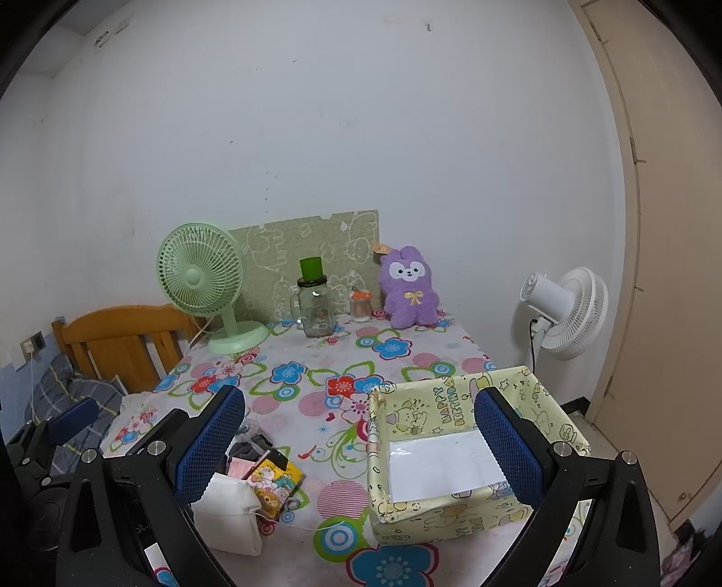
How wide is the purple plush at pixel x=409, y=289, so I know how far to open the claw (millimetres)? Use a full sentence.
The real width of the purple plush at pixel x=409, y=289 is roughly 126 millimetres.
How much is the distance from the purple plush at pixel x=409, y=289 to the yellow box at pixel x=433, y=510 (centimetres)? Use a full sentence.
The vector from the purple plush at pixel x=409, y=289 to the yellow box at pixel x=433, y=510 has a length of 54.5 centimetres.
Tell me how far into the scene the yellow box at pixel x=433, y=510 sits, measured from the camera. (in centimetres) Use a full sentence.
The z-distance from the camera to the yellow box at pixel x=433, y=510 is 15.7 centimetres.
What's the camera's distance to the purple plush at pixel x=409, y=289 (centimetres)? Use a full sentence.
The purple plush at pixel x=409, y=289 is at a depth of 66.2 centimetres.
